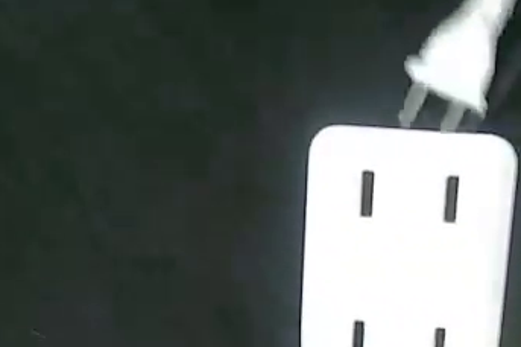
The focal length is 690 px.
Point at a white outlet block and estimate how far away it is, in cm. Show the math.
Position in the image: (407, 207)
Edges: (303, 299), (502, 310)
Apparent span = √((502 − 303)² + (310 − 299)²) = 199 px
Real span ≈ 3.1 cm
Distance from the camera = focal length × real span ÷ apparent span = 690 × 3.1 ÷ 199 = 10.7 cm
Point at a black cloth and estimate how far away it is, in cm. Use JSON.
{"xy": [114, 98], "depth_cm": 21.7}
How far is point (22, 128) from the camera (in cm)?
22.1
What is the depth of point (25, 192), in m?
0.229
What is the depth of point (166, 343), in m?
0.244
